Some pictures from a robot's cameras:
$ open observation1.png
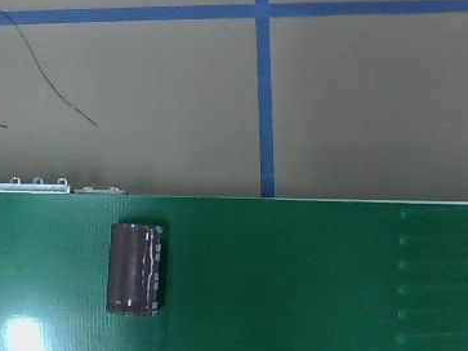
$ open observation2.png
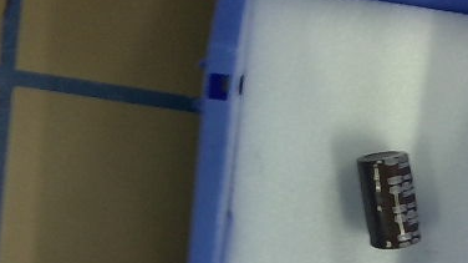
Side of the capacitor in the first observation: left.
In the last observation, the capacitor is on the right.
